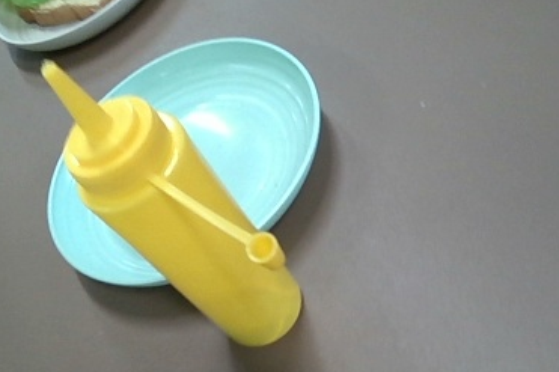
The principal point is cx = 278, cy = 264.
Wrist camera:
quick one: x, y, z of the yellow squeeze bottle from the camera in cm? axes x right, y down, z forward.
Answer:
-4.7, -3.0, 20.5
